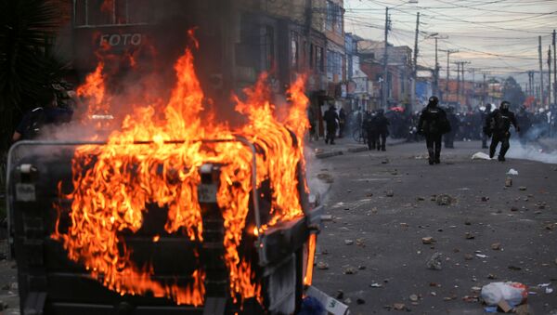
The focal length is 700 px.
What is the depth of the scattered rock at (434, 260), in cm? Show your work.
Edges: (435, 252), (435, 270)
Physical size ≈ 16.7 cm
Size in pixels = 270 - 252 = 18 px
Depth = focal length * physical size / size in pixels = 700 * 16.7 / 18 = 649.4 cm
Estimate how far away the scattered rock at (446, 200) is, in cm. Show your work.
Edges: (435, 199), (456, 199)
Physical size ≈ 32.8 cm
Size in pixels = 456 - 435 = 21 px
Depth = focal length * physical size / size in pixels = 700 * 32.8 / 21 = 1093.3 cm
